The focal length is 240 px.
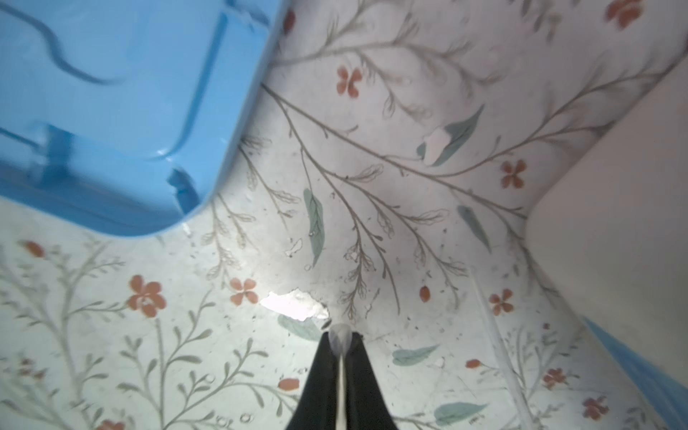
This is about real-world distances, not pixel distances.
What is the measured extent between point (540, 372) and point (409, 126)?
0.148 meters

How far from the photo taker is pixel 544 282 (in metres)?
0.125

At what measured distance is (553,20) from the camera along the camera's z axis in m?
0.104

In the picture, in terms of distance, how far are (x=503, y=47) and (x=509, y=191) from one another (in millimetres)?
60

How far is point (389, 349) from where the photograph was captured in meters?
0.127

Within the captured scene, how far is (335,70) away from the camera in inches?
4.02

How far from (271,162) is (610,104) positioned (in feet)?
0.518

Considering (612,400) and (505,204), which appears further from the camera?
(612,400)

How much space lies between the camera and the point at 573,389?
0.139 meters

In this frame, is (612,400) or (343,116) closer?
(343,116)

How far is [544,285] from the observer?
0.413ft

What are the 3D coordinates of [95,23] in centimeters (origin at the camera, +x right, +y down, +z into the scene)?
(-9.2, -6.5, 9.0)

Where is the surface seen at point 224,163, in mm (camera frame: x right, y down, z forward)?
(-45, -16, 92)

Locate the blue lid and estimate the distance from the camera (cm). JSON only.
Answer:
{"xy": [111, 111], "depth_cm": 9.5}

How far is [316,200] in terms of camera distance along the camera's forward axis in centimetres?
11.1

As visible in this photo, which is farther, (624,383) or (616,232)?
(624,383)

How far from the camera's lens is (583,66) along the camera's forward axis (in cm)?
10.8
